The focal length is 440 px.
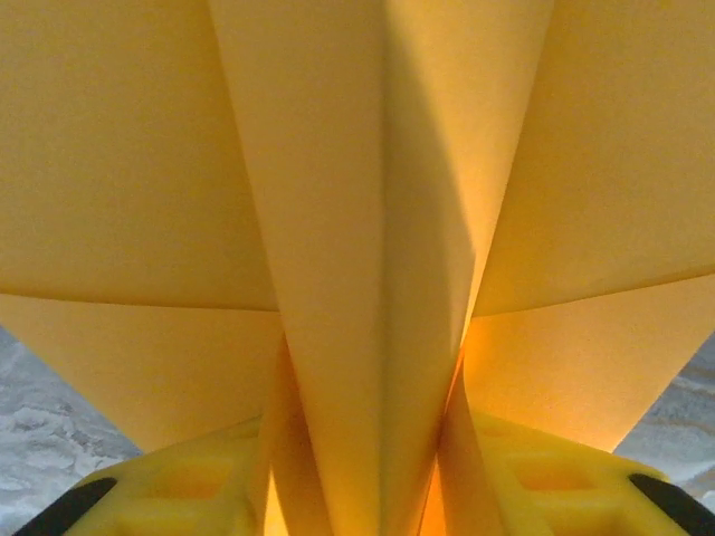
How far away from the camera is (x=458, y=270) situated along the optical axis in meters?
0.070

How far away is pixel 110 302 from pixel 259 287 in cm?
2.7

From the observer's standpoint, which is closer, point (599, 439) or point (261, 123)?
point (261, 123)

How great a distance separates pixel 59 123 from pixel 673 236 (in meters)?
0.102

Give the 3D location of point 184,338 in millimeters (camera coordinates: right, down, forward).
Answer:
(-33, 13, 81)

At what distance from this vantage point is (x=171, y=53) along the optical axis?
0.063 m

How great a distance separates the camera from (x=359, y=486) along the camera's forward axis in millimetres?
77

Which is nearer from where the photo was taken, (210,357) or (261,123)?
(261,123)

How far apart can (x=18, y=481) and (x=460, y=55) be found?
12.4cm

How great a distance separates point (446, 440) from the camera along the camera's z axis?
0.087 meters

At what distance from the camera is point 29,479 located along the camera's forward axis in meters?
0.097

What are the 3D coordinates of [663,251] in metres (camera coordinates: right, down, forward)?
(0.052, -0.003, 0.076)

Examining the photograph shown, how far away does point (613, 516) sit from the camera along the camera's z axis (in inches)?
2.23

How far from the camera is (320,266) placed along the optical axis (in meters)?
0.065

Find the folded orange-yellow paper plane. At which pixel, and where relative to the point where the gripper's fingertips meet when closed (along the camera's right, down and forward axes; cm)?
(368, 223), offset (-0.1, -4.1, -3.2)

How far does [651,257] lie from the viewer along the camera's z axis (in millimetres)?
76

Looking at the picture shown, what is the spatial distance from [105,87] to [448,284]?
60 mm
